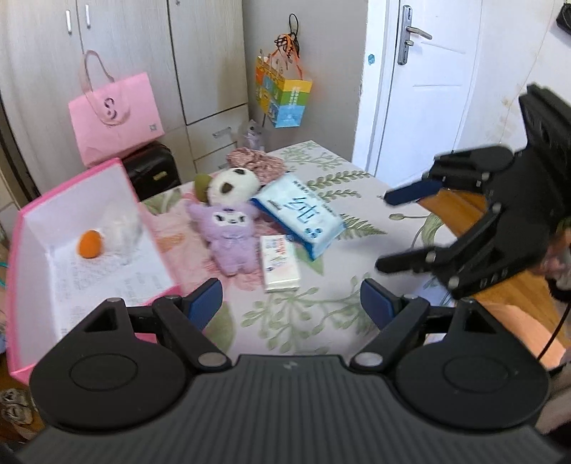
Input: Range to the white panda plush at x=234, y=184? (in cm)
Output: About 37.9 cm.
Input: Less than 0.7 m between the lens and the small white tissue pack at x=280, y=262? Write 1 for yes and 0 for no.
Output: 1
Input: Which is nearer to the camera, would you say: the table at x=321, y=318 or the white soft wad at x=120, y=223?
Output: I'd say the table.
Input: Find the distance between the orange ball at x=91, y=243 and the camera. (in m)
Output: 0.325 m, roughly.
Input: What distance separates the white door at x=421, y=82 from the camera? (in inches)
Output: Its depth is about 33.5 in.
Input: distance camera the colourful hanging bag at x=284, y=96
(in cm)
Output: About 84.1 cm from the camera.
